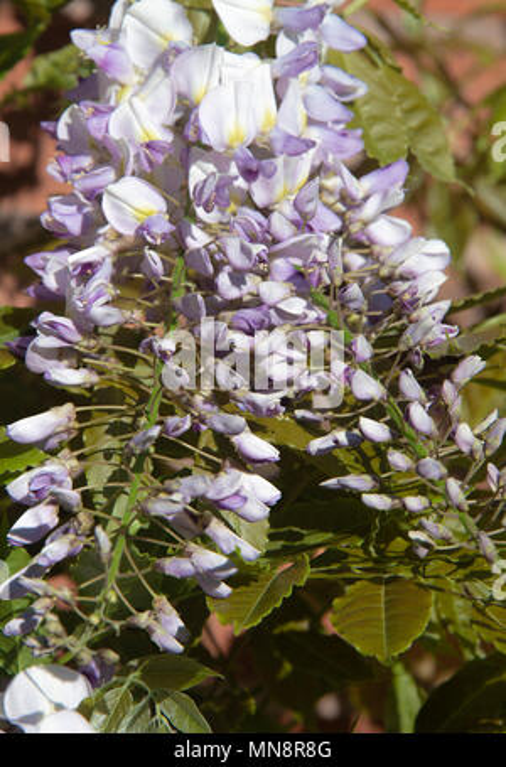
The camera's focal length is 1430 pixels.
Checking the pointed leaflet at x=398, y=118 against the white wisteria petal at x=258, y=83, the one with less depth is the white wisteria petal.
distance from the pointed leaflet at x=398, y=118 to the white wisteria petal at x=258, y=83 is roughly 10 centimetres
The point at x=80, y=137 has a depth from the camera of 45 centimetres.
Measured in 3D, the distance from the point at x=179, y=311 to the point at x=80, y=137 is 7 centimetres.
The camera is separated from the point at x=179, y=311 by 42 centimetres.
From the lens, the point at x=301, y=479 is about 48 centimetres away.
